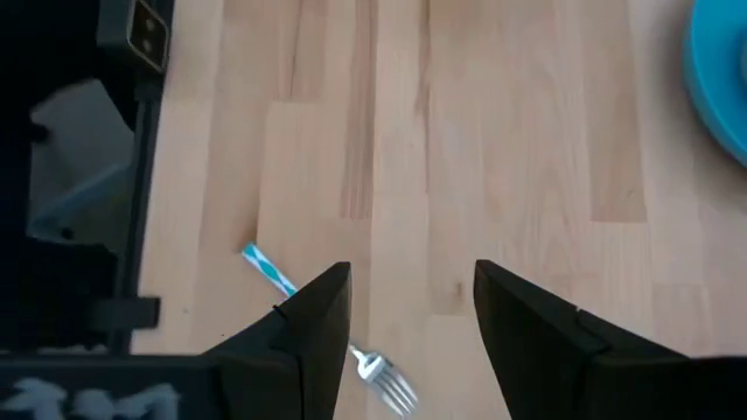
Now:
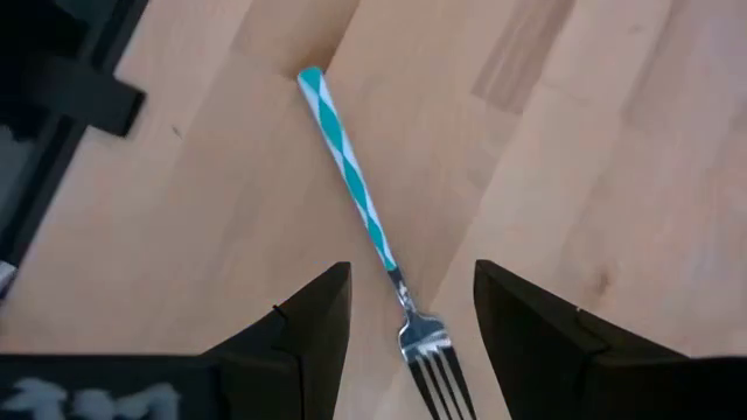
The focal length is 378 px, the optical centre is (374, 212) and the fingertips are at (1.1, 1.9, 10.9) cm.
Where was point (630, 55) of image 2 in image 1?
[415, 160]
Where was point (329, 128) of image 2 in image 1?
[270, 273]
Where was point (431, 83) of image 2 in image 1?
[316, 222]
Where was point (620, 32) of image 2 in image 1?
[404, 149]
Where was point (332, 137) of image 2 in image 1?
[273, 276]
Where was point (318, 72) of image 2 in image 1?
[252, 245]
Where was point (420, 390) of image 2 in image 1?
[387, 399]
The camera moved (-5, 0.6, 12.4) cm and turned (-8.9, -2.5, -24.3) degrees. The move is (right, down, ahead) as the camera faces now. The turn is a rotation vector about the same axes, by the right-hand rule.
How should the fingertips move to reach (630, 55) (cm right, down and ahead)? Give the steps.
Match in image 1: (415, 160)
Lens distortion: small
With the camera's turn undone = (415, 160) rotated by (8.9, 2.5, 24.3) degrees = (464, 126)
Disparity in x = 464 − 630 = -166 px
Pixels from centre = 464 − 374 = 90 px
Depth = (focal length × move right − pixels from centre × move ahead) / disparity = (378 × (-5) − 90 × 12.4) / (-166) = (-1890 − 1116) / (-166) = -3006 / (-166) = 18.1 cm
Right of the camera ≈ 12.4 cm
Down from the camera ≈ -7.6 cm
Offset = (right, down, depth) − fingertips = (12.4, -7.6, 18.1) − (1.1, 1.9, 10.9) = (11.3, -9.5, 7.2) cm
Between the fingers? no
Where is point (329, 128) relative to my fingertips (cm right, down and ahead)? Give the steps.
Match in image 1: (270, 273)
Lens distortion: small
With the camera's turn undone = (270, 273) rotated by (8.9, 2.5, 24.3) degrees = (284, 171)
Disparity in x = 284 − 329 = -45 px
Pixels from centre = 284 − 374 = -90 px
Depth = (focal length × move right − pixels from centre × move ahead) / disparity = (378 × (-5) − (-90) × 12.4) / (-45) = (-1890 − (-1116)) / (-45) = -774 / (-45) = 17.2 cm
Right of the camera = (x − centre x) × depth / focal length = (329 − 374) × 17.2 / 378 = -2.0 cm
Down from the camera = (y − centre y) × depth / focal length = (128 − 212) × 17.2 / 378 = -3.8 cm
Offset = (right, down, depth) − fingertips = (-2.0, -3.8, 17.2) − (1.1, 1.9, 10.9) = (-3.1, -5.7, 6.3) cm
Between the fingers? no
